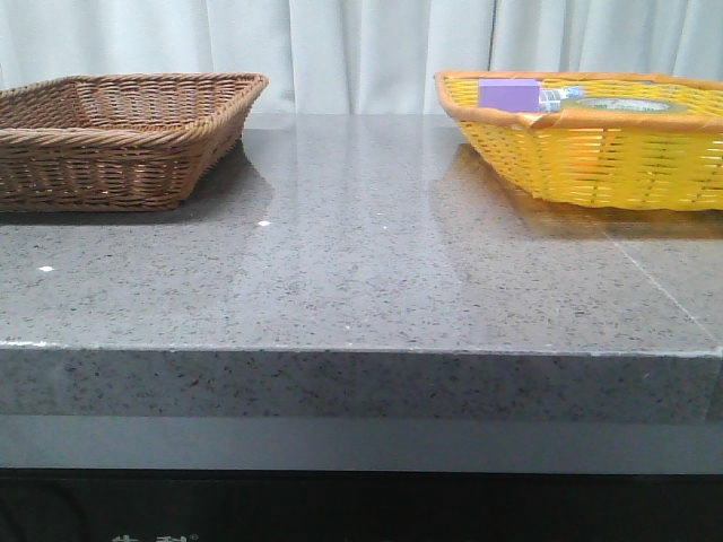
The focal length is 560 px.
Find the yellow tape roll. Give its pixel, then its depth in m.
(608, 104), 0.574 m
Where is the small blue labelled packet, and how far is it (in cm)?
(548, 101), 64.0 cm
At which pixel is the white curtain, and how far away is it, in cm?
(315, 57), 79.7 cm
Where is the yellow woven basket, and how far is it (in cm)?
(672, 158), 34.0 cm
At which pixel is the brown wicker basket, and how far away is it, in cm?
(78, 141), 35.9 cm
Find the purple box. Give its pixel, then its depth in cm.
(511, 94), 56.8 cm
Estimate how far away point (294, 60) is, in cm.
81.1
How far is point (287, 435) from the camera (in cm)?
29.3
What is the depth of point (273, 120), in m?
0.842
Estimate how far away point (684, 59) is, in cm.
79.4
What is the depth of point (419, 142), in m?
0.869
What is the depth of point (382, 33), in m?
0.790
